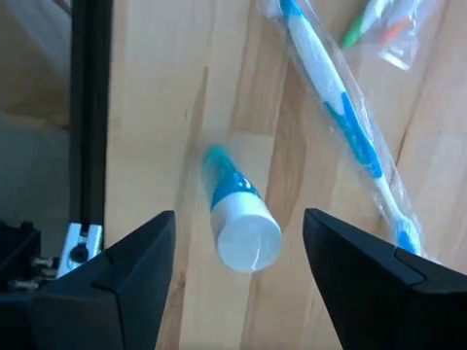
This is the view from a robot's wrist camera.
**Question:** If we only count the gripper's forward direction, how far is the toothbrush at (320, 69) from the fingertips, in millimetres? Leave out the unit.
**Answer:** 89

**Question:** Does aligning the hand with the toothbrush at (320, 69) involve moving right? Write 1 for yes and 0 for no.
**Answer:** 1

